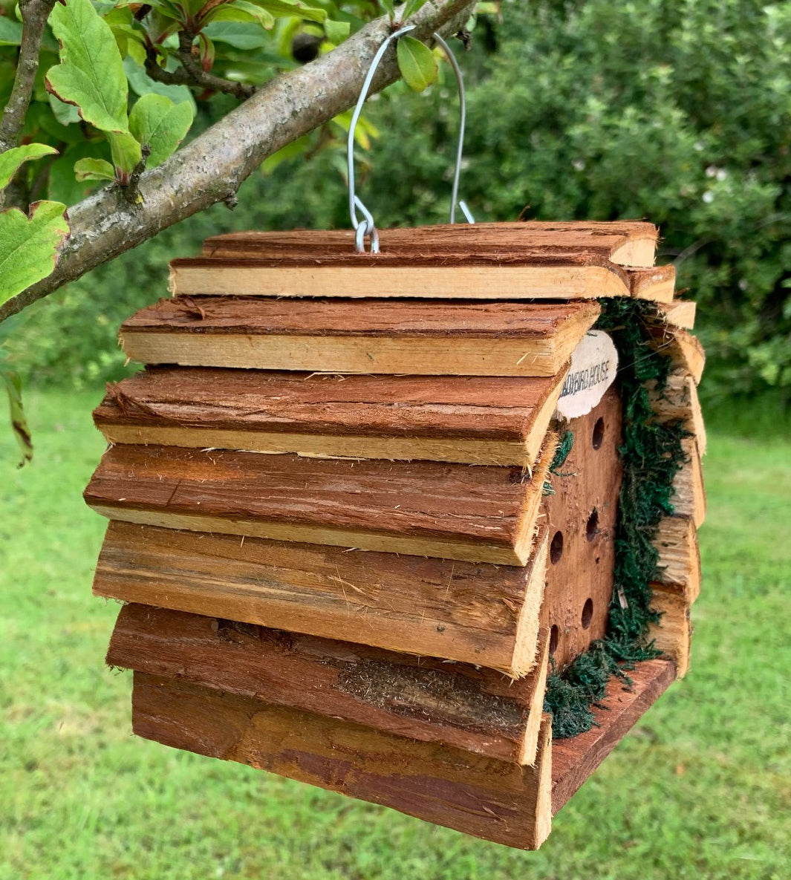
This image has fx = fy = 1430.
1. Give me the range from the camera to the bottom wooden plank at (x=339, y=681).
39.7 centimetres.
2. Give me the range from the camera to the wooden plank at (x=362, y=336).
39.2 centimetres.
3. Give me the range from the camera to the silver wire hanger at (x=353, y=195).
41.1 centimetres.
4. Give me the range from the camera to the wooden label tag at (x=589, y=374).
43.4 centimetres.
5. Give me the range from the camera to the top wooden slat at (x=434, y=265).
39.8 centimetres.
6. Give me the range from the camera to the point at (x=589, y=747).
41.6 centimetres.
